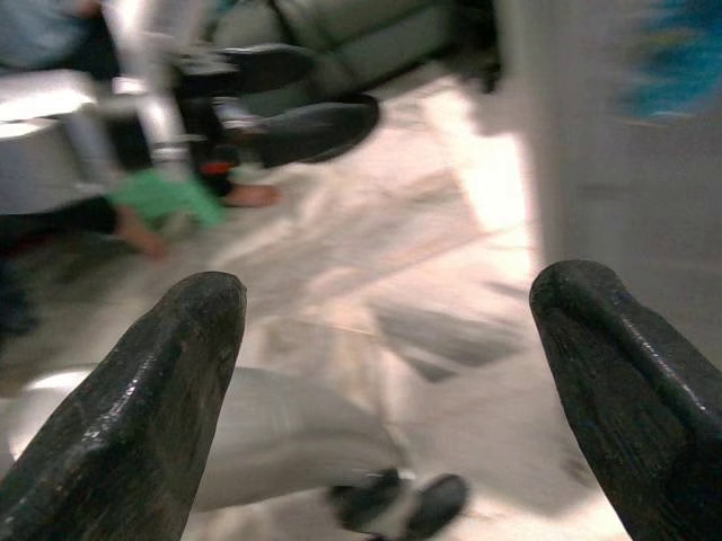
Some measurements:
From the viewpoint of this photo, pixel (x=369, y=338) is 960 millimeters away.
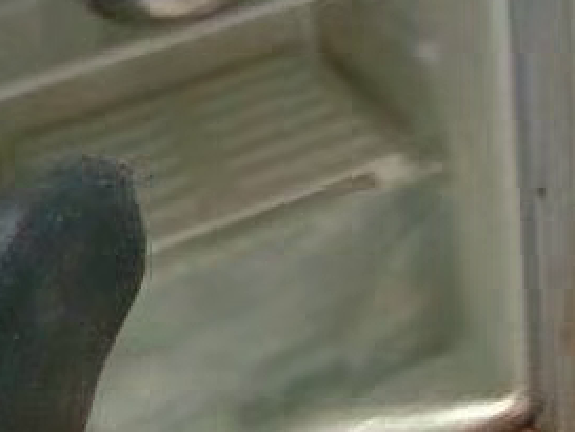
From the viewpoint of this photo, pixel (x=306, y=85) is 820 millimeters away.
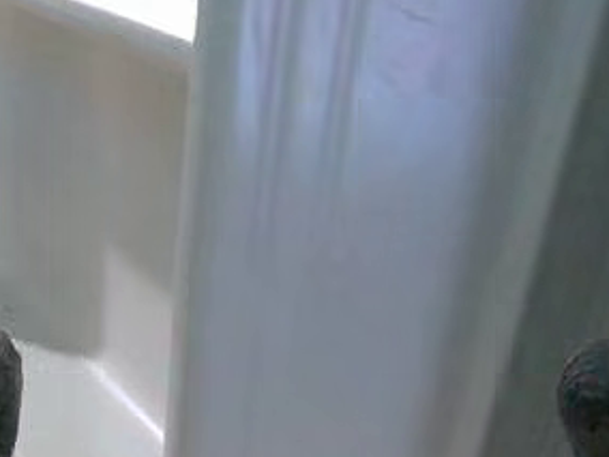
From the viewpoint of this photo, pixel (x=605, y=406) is 91 millimeters away.
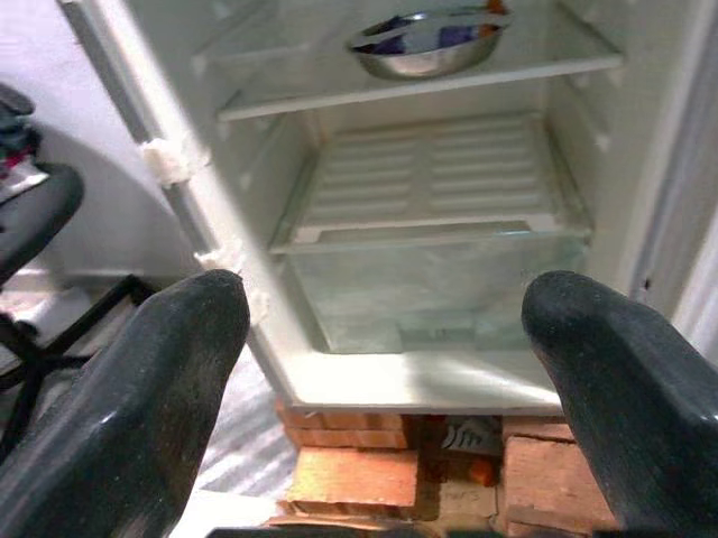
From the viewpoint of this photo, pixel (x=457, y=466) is 793 millimeters away.
